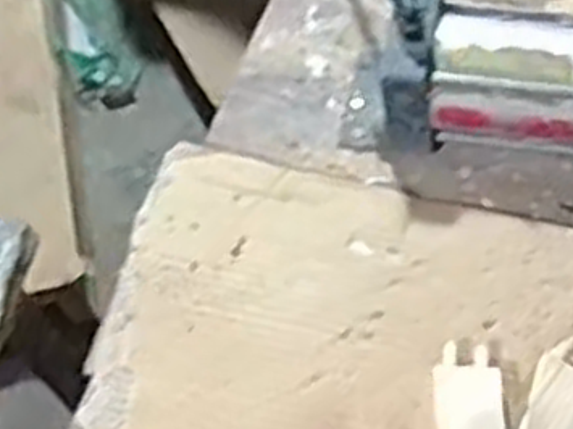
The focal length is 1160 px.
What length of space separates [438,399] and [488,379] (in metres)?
0.038

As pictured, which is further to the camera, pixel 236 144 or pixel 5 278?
pixel 236 144

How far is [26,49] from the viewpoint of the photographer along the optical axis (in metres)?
1.916

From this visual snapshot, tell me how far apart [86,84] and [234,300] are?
1.161 metres

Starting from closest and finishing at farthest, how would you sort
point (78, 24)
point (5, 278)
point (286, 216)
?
point (5, 278) < point (286, 216) < point (78, 24)

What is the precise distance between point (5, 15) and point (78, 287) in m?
0.555

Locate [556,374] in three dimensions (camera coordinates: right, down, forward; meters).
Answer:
(0.175, 0.105, 0.744)

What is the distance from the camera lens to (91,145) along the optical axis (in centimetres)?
203.9

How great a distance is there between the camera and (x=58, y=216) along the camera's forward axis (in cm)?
171.5

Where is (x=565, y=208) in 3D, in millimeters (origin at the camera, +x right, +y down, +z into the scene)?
(213, -6, 879)

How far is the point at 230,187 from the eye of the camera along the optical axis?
925 millimetres

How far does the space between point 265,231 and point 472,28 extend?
217 millimetres

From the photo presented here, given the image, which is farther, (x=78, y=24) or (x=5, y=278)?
(x=78, y=24)

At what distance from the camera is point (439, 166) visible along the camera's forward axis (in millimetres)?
912

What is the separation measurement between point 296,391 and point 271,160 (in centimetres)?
20.2

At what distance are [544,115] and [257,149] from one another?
0.236 meters

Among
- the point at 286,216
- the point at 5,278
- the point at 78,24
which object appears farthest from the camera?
the point at 78,24

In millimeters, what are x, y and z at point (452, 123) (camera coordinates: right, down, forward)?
(126, -70, 889)

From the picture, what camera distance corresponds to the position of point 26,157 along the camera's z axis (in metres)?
1.780

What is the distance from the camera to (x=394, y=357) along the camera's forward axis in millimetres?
822

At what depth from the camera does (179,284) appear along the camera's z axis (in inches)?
34.75

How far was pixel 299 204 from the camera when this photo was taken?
91.0 cm
